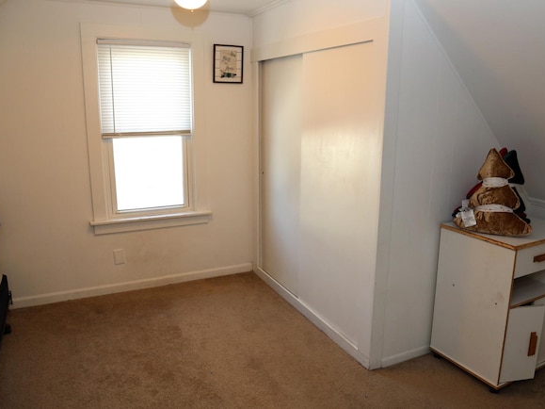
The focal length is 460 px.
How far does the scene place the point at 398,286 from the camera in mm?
2633

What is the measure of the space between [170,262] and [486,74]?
2.71m

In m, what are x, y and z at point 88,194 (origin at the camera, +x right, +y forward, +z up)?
(-1.38, 3.48, 0.07)

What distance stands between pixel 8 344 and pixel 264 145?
7.45 ft

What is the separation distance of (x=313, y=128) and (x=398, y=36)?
2.80 ft

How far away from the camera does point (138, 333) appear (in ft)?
10.1

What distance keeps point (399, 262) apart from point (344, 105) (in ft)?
3.13

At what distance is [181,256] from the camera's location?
12.8 ft

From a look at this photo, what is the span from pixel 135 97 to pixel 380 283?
227 cm

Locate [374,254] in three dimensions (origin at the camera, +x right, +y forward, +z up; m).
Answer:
(0.56, 2.53, -0.28)

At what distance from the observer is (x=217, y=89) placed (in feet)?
12.3

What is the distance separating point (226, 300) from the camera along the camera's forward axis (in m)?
3.58

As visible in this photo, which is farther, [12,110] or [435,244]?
[12,110]

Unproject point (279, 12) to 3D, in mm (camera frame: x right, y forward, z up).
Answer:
(47, 3300, 1364)

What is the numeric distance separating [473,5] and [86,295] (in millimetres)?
3226

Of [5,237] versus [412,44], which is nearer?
[412,44]

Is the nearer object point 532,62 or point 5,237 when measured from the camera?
point 532,62

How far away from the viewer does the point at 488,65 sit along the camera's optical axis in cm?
232

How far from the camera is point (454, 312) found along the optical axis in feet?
8.64

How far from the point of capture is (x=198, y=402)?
2.39 meters

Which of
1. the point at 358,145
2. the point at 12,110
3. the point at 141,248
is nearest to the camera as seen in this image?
the point at 358,145

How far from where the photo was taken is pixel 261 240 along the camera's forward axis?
13.2 ft

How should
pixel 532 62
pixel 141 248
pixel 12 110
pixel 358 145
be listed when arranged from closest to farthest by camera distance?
pixel 532 62, pixel 358 145, pixel 12 110, pixel 141 248
